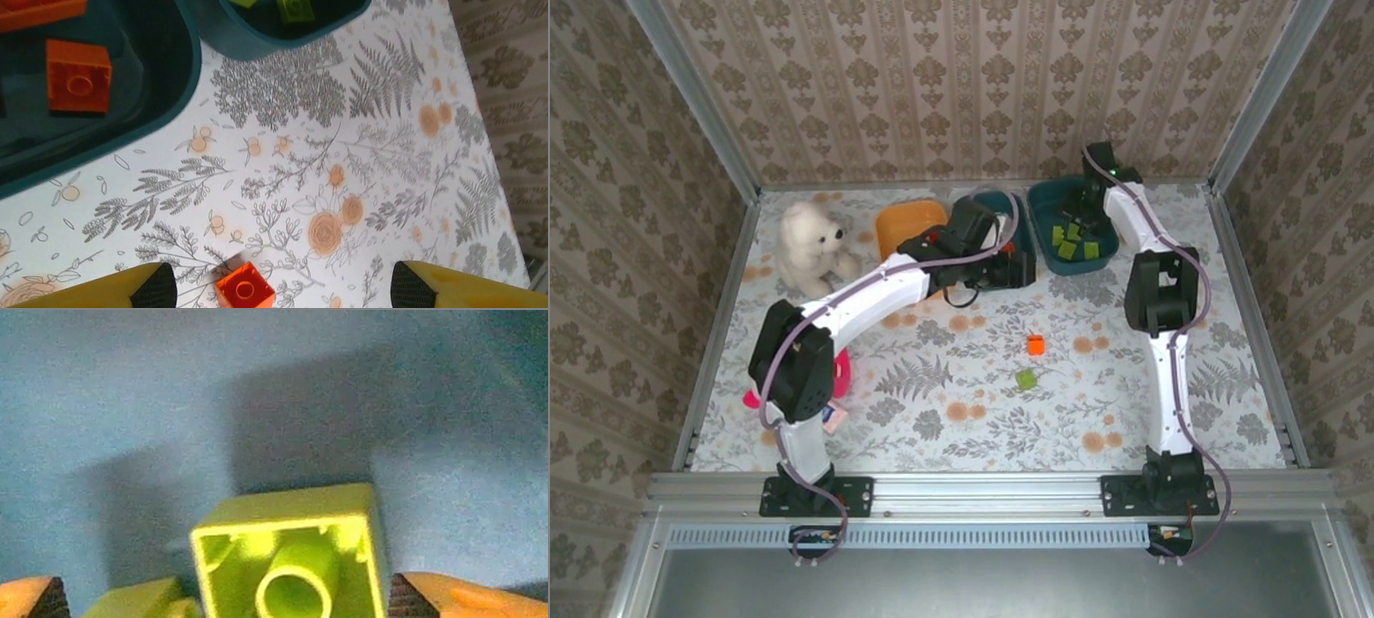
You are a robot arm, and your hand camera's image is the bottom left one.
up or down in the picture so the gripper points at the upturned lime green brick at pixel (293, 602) Down
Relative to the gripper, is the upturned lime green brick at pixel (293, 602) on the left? No
